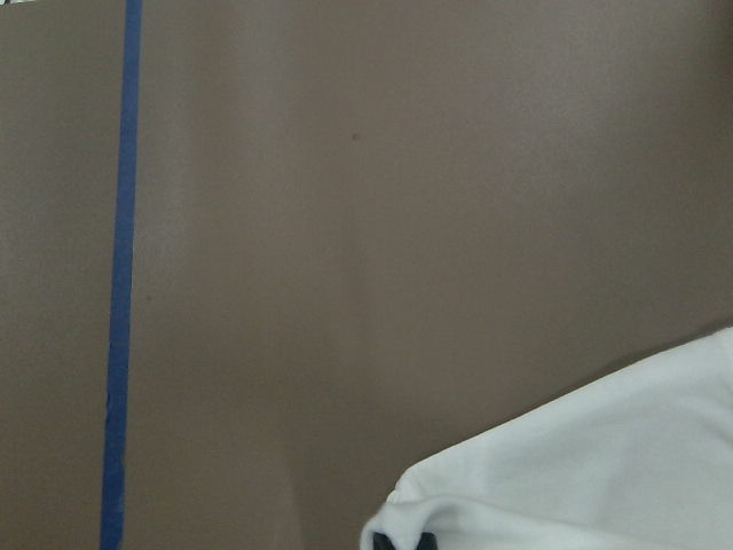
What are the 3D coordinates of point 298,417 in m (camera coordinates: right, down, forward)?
(-0.031, 0.063, 0.239)

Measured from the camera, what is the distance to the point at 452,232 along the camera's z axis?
261 millimetres

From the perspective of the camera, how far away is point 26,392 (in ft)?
0.821

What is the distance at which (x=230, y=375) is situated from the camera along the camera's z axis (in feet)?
0.809

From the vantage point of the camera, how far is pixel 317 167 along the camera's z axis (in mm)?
275

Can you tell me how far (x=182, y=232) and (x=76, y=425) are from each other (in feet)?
0.338

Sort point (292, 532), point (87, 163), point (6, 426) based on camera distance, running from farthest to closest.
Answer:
point (87, 163), point (6, 426), point (292, 532)

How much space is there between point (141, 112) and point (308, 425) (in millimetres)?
192

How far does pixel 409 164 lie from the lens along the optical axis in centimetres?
27.3

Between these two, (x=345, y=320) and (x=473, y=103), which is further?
(x=473, y=103)

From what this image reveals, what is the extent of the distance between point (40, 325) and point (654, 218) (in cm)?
30.3

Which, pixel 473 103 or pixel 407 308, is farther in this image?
pixel 473 103

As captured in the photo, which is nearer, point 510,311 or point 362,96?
point 510,311

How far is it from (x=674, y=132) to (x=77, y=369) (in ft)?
1.038

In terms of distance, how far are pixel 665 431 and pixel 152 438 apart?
0.736 feet

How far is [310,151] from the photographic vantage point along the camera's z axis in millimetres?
278

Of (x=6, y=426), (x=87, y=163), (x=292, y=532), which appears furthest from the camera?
(x=87, y=163)

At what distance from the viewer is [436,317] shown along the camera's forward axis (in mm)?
248

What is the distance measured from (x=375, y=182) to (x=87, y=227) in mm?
149

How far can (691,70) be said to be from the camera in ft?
0.919

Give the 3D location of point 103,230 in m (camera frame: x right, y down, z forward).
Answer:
(-0.135, -0.024, 0.273)

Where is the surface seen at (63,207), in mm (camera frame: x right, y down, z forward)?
(-158, -37, 278)

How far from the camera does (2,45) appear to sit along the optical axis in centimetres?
31.1
